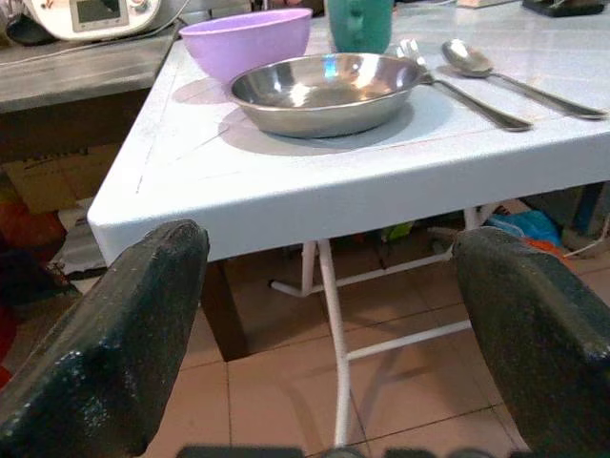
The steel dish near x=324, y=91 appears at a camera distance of 0.36m.
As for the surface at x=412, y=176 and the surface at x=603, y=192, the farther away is the surface at x=603, y=192.
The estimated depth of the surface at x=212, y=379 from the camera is 0.94m.
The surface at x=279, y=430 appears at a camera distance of 0.82m.
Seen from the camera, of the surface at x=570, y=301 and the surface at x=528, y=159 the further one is the surface at x=528, y=159.
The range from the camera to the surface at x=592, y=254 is 1.13m.
